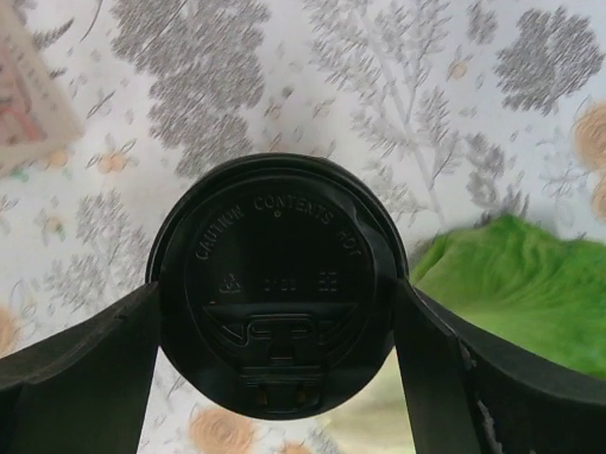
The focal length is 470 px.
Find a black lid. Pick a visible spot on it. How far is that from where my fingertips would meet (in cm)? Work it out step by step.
Where the fingertips would meet: at (278, 293), depth: about 14.9 cm
Black lid: at (278, 260), depth: about 15.2 cm
Ahead = object depth - fingertip depth = 15.2 - 14.9 = 0.3 cm
Right of the fingertips: about 0.0 cm
Down from the fingertips: about -1.0 cm
Straight-line distance = sqrt(ahead^2 + right^2 + down^2) = sqrt(0.3^2 + 0.0^2 + (-1.0)^2) = 1.0 cm
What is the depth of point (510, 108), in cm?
27.8
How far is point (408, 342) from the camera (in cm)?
13.0
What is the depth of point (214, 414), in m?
0.322
